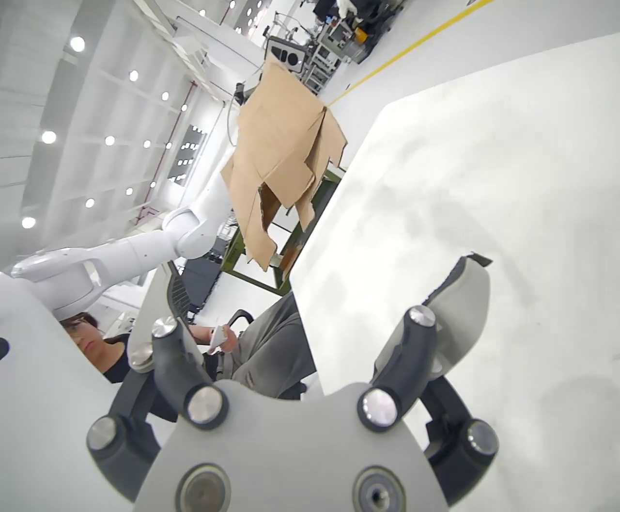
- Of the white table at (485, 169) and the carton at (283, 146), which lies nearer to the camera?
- Should be the carton.
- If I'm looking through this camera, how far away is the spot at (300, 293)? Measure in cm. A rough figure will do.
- Looks like 65 cm.
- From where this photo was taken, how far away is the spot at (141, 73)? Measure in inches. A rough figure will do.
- Somewhere near 157 in.
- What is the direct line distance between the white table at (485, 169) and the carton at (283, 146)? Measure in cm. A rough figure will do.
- 27 cm or so.
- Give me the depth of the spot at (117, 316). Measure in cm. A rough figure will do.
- I'd say 378 cm.
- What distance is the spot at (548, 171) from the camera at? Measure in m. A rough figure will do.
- About 0.22 m from the camera.
